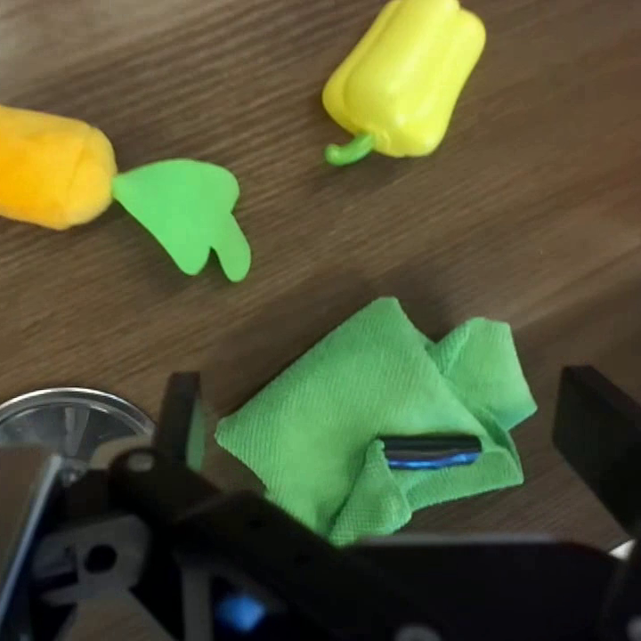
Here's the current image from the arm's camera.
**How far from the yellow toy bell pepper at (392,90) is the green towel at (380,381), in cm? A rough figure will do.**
about 12 cm

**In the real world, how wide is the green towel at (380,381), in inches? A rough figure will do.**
about 3 in

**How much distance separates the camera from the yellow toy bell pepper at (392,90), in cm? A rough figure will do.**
about 24 cm

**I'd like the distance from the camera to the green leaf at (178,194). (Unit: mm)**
about 245 mm

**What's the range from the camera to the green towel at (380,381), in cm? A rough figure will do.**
about 27 cm

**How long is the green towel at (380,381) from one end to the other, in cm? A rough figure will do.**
about 13 cm

